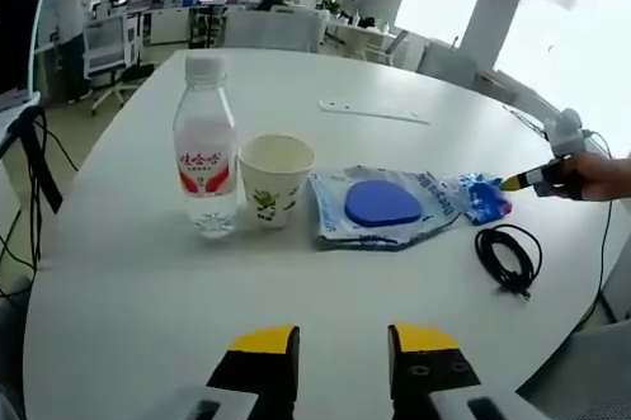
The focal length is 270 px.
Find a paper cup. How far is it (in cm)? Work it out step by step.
Pixel: (276, 161)
Endpoints: (252, 216), (284, 136)
Size in pixels = √((284 − 252)² + (216 − 136)²) = 86 px
Physical size ≈ 8.9 cm
Distance = focal length × physical size ÷ size in pixels = 270 × 8.9 ÷ 86 = 27.9 cm
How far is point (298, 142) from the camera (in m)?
0.266
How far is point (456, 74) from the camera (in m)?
1.981
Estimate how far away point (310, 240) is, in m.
0.281
